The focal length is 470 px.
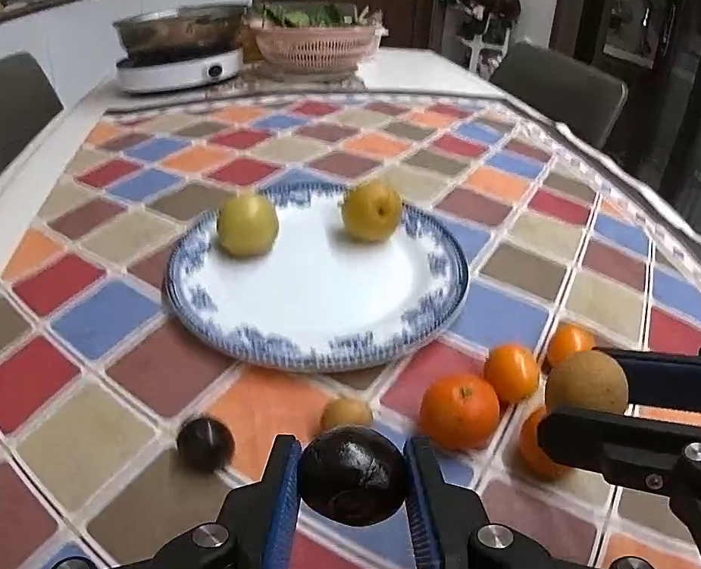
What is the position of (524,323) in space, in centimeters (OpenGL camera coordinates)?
(12.4, -2.6, -31.5)

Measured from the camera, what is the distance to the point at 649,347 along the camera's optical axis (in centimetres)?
30.3

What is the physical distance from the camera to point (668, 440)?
94 millimetres

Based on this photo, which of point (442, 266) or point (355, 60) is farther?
point (355, 60)

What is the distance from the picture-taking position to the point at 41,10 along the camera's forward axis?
135.4 cm

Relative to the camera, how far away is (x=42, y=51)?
1.403 m

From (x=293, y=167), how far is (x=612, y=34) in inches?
95.92

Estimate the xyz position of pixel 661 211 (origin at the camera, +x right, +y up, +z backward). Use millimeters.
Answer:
(404, 105, -505)

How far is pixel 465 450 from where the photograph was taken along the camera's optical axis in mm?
232

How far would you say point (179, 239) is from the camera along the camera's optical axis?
0.375 m

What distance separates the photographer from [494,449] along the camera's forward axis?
23.3cm

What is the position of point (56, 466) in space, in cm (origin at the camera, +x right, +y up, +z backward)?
(-16.2, -9.5, -20.3)

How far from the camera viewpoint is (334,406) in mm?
225

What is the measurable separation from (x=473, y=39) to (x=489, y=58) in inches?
4.72

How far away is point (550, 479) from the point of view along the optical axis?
217mm

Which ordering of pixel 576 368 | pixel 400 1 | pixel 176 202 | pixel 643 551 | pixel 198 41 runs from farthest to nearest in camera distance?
pixel 400 1 → pixel 198 41 → pixel 176 202 → pixel 643 551 → pixel 576 368

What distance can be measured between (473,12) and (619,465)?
7.406 feet

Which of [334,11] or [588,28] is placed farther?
[588,28]

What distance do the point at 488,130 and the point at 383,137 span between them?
0.600 feet

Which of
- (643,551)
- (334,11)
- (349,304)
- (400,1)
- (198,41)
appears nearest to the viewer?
(643,551)

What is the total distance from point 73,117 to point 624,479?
88.3cm

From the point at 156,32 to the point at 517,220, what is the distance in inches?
26.88

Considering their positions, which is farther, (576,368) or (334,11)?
(334,11)
